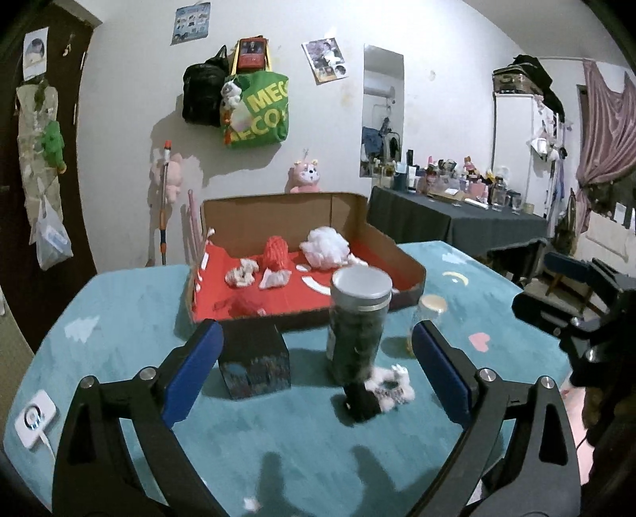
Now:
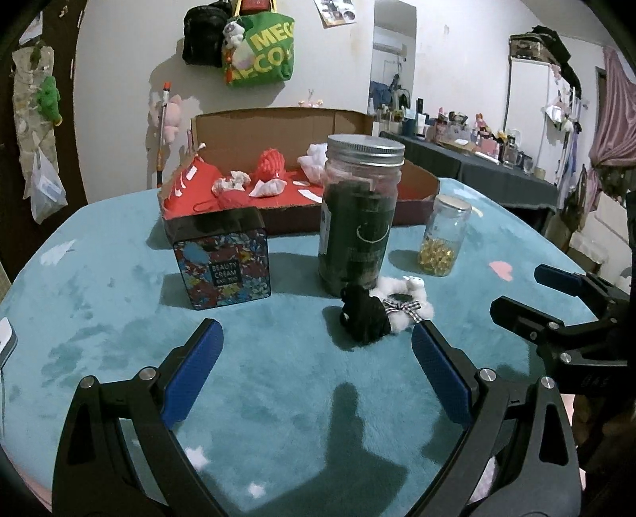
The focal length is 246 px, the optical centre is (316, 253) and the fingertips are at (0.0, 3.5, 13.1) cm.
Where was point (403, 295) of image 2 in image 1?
[391, 382]
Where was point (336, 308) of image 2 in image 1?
[340, 396]
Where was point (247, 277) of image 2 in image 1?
[273, 379]
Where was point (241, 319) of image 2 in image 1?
[269, 407]
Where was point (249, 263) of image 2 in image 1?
[275, 371]
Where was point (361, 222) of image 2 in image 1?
[357, 343]
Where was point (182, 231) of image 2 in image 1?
[225, 354]
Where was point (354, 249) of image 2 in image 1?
[353, 359]
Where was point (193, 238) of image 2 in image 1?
[234, 359]
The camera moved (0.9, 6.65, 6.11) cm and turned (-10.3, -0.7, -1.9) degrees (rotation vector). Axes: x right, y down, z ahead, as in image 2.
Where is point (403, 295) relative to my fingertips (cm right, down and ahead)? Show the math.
In image 1: (391, 382)
Lens distortion: too large to triangulate
Depth: about 19.8 cm
Right of the camera: about 7.4 cm
Down from the camera: about 3.6 cm
Offset = (right, down, depth) - fingertips = (7.4, 3.6, 19.8) - (0.0, 3.5, 13.1) = (7.4, 0.1, 6.7) cm
Would the fingertips close on that exact spot? no
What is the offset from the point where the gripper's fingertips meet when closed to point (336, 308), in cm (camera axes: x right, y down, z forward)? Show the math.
In image 1: (340, 396)
Lens distortion: too large to triangulate
Depth: about 19.7 cm
Right of the camera = (x - centre x) * depth / focal length = (336 - 316) * 19.7 / 246 = 1.6 cm
Down from the camera = (y - centre y) * depth / focal length = (308 - 253) * 19.7 / 246 = 4.4 cm
Offset = (right, down, depth) - fingertips = (1.6, 4.4, 19.7) - (0.0, 3.5, 13.1) = (1.6, 0.9, 6.6) cm
Would the fingertips close on that exact spot? no
